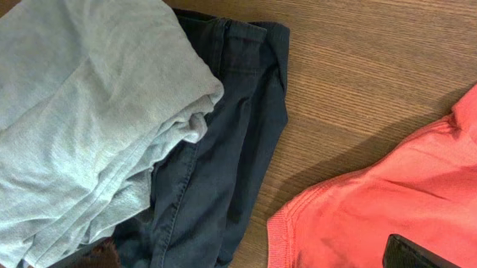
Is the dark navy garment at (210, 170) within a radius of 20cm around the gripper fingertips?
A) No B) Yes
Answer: B
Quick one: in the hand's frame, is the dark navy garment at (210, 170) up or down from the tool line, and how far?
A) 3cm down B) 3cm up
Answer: A
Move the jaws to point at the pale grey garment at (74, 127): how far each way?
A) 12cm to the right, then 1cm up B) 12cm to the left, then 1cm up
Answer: B
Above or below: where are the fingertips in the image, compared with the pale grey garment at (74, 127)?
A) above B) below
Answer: B
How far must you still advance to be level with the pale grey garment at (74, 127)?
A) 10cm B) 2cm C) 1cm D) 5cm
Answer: A
